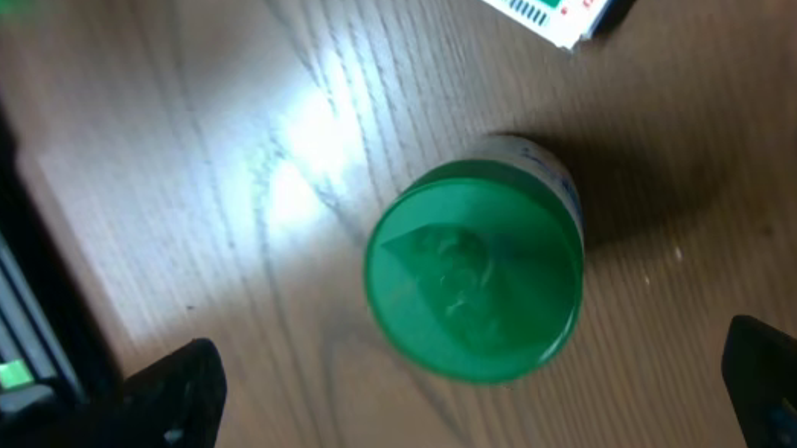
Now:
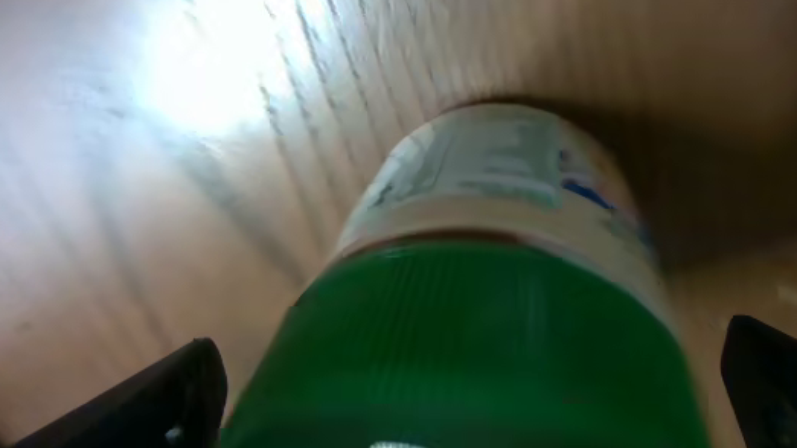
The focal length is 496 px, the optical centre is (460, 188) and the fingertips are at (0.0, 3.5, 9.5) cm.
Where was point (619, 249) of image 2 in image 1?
[548, 178]
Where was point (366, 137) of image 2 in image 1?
[419, 162]
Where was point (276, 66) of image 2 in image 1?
[372, 125]
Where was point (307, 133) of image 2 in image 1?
[385, 162]
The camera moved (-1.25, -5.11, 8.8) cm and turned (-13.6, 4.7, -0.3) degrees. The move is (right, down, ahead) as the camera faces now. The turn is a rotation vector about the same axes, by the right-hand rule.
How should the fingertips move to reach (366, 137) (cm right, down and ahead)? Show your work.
Same point in image 1: (419, 162)
Lens distortion: small
With the camera's turn undone = (419, 162) rotated by (13.6, -4.7, 0.3) degrees = (375, 39)
Shift in y = 39 - 137 = -98 px
Pixels from centre = 39 - 188 = -149 px
Depth = (focal length × move down - pixels from centre × move ahead) / shift = (496 × (-5.11) - (-149) × 8.8) / (-98) = (-2534.56 - (-1311.2)) / (-98) = -1223.36 / (-98) = 12.5 cm
Right of the camera = (x - centre x) × depth / focal length = (366 - 460) × 12.5 / 496 = -2.4 cm
Down from the camera = (y - centre y) × depth / focal length = (137 - 188) × 12.5 / 496 = -1.3 cm
Offset = (right, down, depth) - fingertips = (-2.4, -1.3, 12.5) - (0.0, 3.5, 9.5) = (-2.4, -4.8, 3.0) cm
Between the fingers? no
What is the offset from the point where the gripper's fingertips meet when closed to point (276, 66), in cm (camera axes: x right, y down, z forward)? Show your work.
Same point in image 1: (372, 125)
Lens distortion: small
With the camera's turn undone = (372, 125) rotated by (13.6, -4.7, 0.3) degrees = (323, -4)
Shift in y = -4 - 66 = -70 px
Pixels from centre = -4 - 188 = -192 px
Depth = (focal length × move down - pixels from centre × move ahead) / shift = (496 × (-5.11) - (-192) × 8.8) / (-70) = (-2534.56 - (-1689.6)) / (-70) = -844.96 / (-70) = 12.1 cm
Right of the camera = (x - centre x) × depth / focal length = (276 - 460) × 12.1 / 496 = -4.5 cm
Down from the camera = (y - centre y) × depth / focal length = (66 - 188) × 12.1 / 496 = -3.0 cm
Offset = (right, down, depth) - fingertips = (-4.5, -3.0, 12.1) - (0.0, 3.5, 9.5) = (-4.5, -6.5, 2.6) cm
Between the fingers? no
